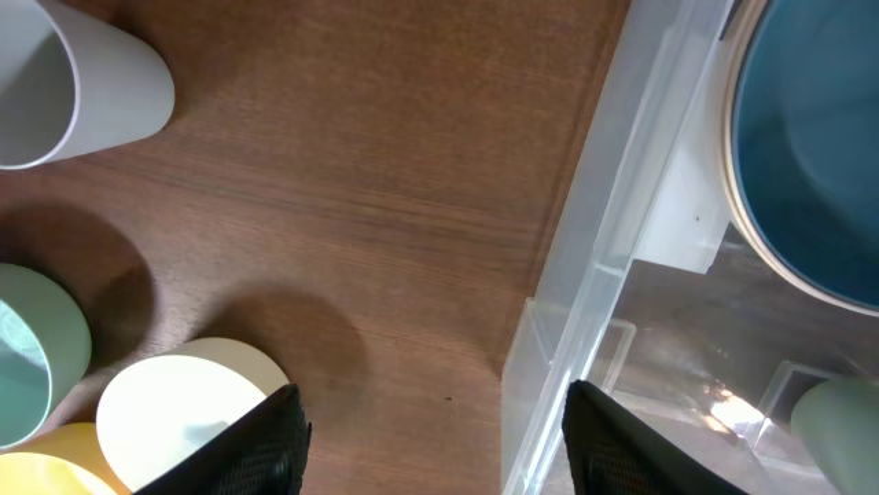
Suppose a toy car drives from the blue bowl at [806, 90] straight to the photo's left side. Does it have to cross the middle of the photo?
yes
Does moving the mint cup at [44, 329] to the image centre require decreasing its x-coordinate?
no
If the camera panned right, would the blue bowl at [806, 90]'s distance from the centre of the view grow?
no
